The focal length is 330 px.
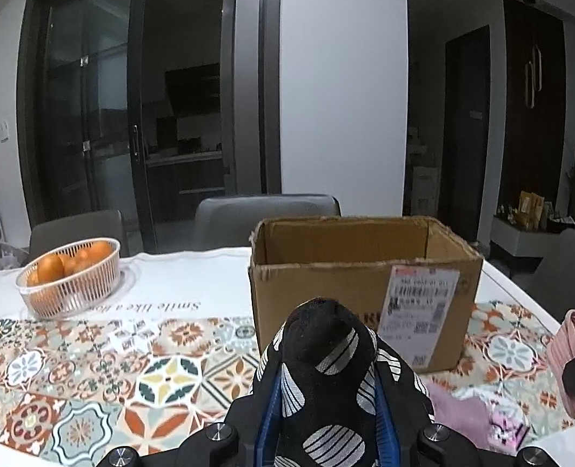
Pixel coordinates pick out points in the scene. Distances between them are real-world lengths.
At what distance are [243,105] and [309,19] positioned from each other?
531 millimetres

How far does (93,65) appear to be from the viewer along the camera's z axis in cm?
143.2

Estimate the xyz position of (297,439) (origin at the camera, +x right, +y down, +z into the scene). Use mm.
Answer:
(2, 63, 88)

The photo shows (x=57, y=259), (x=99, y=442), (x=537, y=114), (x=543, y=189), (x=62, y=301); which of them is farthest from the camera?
(x=543, y=189)

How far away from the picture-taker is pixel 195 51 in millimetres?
3119

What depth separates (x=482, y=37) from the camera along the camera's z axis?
2.204 meters

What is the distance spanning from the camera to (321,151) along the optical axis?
1485 millimetres

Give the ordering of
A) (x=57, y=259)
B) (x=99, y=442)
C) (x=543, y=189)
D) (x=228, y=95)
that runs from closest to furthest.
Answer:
1. (x=99, y=442)
2. (x=57, y=259)
3. (x=228, y=95)
4. (x=543, y=189)

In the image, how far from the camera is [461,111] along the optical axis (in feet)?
9.400

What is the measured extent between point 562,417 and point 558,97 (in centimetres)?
289.6

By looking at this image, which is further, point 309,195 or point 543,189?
point 543,189

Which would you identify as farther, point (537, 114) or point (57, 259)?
point (537, 114)

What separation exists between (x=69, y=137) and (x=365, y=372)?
2.041 m

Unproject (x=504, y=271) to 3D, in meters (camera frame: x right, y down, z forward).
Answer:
(1.638, 0.235, 2.126)

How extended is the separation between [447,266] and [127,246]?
2.589ft

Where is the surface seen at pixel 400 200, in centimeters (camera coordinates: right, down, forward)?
(54.1, -16.9, 154.3)

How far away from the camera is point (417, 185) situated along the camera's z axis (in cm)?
345.3

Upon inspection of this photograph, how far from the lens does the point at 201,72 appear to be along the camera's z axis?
3237 mm

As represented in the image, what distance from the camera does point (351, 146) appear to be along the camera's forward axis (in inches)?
58.06

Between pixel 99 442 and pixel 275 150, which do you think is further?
pixel 275 150

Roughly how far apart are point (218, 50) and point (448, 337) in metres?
3.604

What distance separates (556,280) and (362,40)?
1.292 meters

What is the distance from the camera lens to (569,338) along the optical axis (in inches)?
4.64
